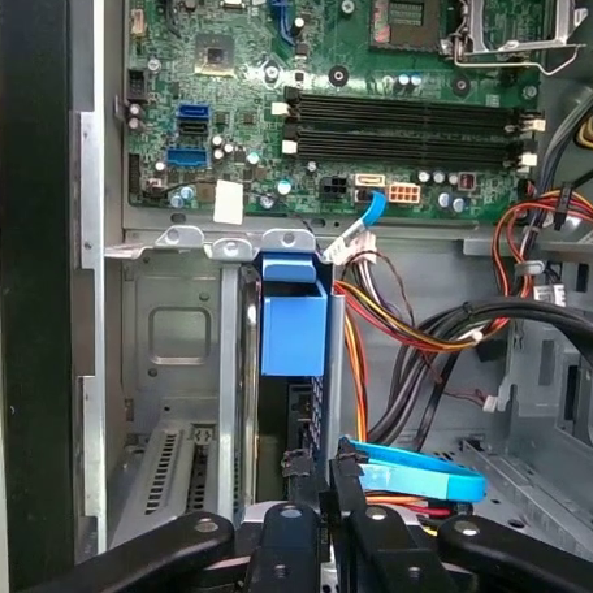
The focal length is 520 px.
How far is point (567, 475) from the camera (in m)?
0.285
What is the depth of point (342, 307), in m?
0.182
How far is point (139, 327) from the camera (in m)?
0.322
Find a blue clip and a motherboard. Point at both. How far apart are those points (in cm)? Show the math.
Blue clip: at (393, 470), depth ≈ 16.6 cm
Motherboard: at (306, 86), depth ≈ 30.3 cm
Offset across the image ≈ 17.9 cm
Depth offset = 30.3 - 16.6 = 13.7 cm
Total distance = sqrt(offset across the image^2 + depth offset^2) = sqrt(17.9^2 + 13.7^2) = 22.5 cm
